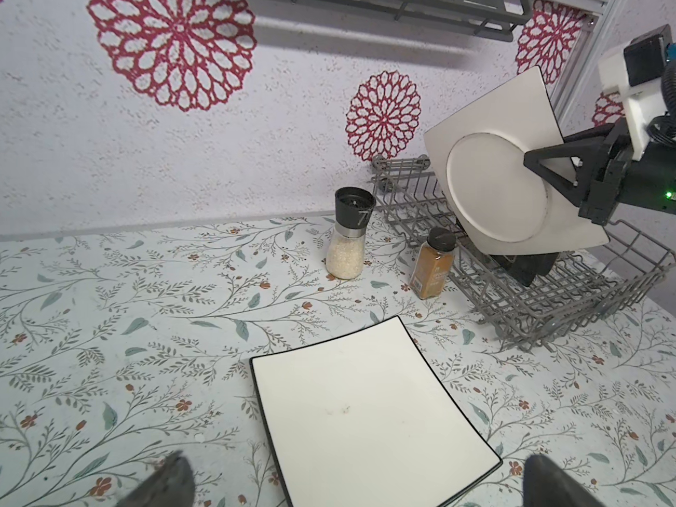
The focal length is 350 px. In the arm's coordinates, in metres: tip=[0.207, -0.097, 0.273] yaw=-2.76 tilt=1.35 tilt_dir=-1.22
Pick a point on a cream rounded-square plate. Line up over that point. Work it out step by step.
Cream rounded-square plate: at (497, 184)
Going straight down, the gripper lands: below the picture
Offset right in the picture ≈ 0.197 m
Offset up in the picture ≈ 0.387 m
Picture right, in the arm's axes = (cos(yaw), sin(yaw)) = (cos(-2.76), sin(-2.76)) = (-0.928, -0.372)
Picture up, in the arm's axes = (-sin(yaw), cos(yaw)) = (0.372, -0.928)
Move = offset right · picture right + offset up · picture up = 0.197 · (-0.928, -0.372) + 0.387 · (0.372, -0.928) = (-0.039, -0.432) m
New position = tip + move = (0.207, -0.097) + (-0.039, -0.432) = (0.168, -0.529) m
Distance to move = √((-0.039)² + (-0.432)²) = 0.434 m
Lined up before the move (within 0.02 m)? 0.434 ≥ 0.02, so no
